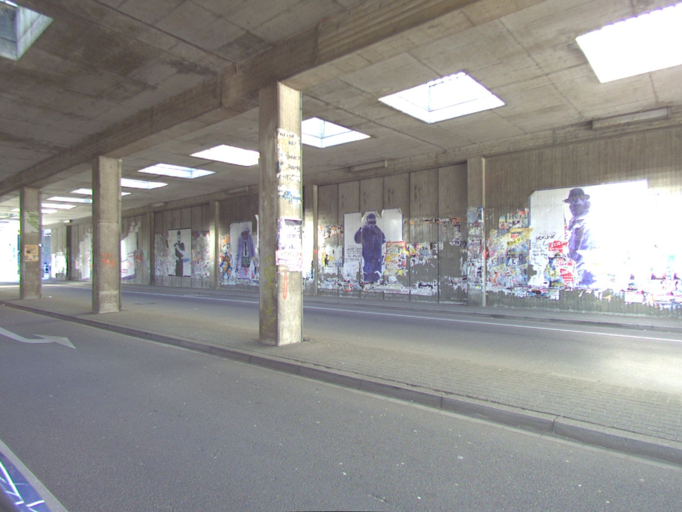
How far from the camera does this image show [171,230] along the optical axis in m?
25.3

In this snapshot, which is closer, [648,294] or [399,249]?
[648,294]

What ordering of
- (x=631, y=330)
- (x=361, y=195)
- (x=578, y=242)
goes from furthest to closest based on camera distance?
1. (x=361, y=195)
2. (x=578, y=242)
3. (x=631, y=330)

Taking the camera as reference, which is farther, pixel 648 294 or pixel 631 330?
pixel 648 294

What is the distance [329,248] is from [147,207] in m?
15.4

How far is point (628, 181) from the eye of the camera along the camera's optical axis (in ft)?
35.1

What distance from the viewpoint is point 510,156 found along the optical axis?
495 inches

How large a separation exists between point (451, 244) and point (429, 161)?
9.07 feet

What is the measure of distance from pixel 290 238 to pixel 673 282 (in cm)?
932

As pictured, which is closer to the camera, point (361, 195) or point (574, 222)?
point (574, 222)

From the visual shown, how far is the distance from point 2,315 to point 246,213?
34.5 ft

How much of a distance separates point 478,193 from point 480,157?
3.53 feet

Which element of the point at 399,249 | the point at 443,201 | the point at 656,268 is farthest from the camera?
the point at 399,249

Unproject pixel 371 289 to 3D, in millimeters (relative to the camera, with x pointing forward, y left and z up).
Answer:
(15792, -1146, -1212)

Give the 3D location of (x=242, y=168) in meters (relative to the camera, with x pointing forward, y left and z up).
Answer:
(15.85, 3.68, 3.17)

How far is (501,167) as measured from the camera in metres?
12.7

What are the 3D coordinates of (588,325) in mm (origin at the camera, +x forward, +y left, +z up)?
(10161, -5883, -1596)

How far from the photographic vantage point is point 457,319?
11.0 metres

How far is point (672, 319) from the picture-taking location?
991 centimetres

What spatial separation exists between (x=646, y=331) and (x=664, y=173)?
3.92 m

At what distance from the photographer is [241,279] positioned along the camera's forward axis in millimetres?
20841

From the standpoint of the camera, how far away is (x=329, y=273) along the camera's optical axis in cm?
1714

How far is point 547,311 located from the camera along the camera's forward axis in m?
11.8
